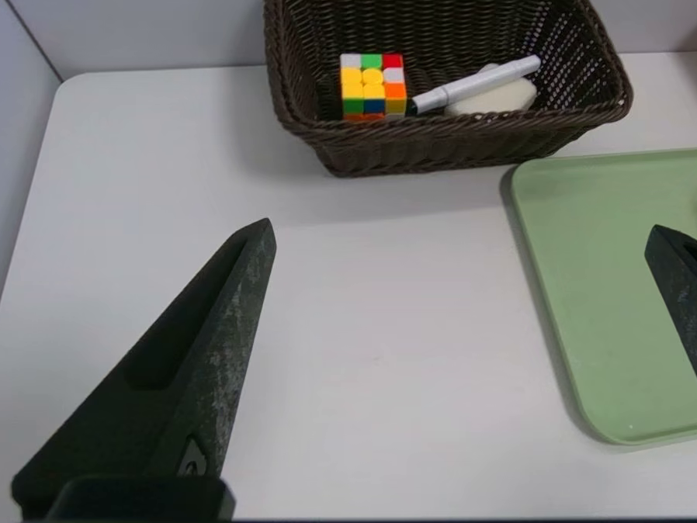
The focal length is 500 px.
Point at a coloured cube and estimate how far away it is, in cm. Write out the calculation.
Pixel: (371, 72)
Edges: (340, 87), (405, 84)
Span in the image = √((405 - 340)² + (87 - 84)²) = 65 px
Physical span ≈ 5.6 cm
Depth = focal length × physical span / span in the image = 500 × 5.6 / 65 = 43.1 cm
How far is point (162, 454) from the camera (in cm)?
6.6
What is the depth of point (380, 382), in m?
0.380
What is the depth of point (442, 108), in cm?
47.1
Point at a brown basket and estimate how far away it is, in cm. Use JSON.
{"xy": [464, 19], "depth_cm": 50.6}
